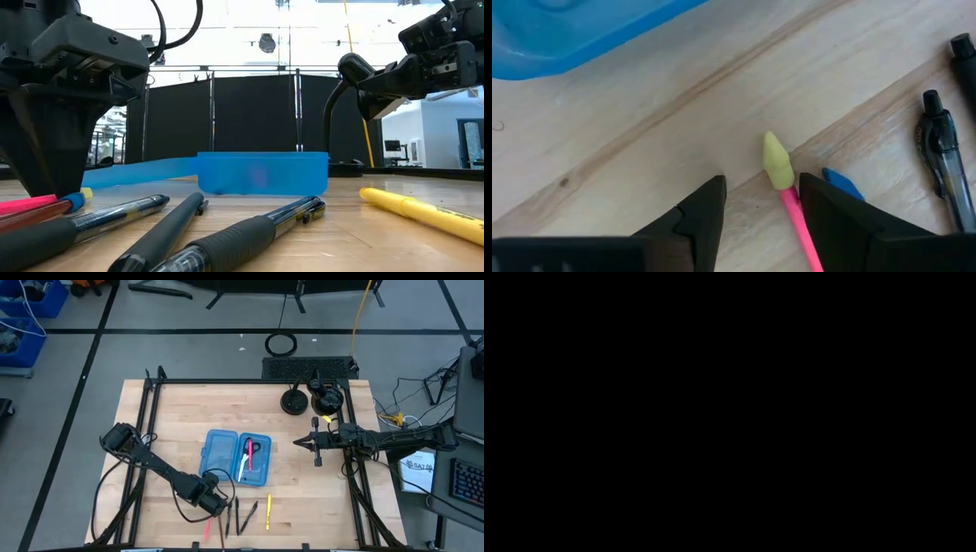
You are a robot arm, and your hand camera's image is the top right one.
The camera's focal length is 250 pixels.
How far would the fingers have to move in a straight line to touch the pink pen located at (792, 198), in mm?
Approx. 18 millimetres
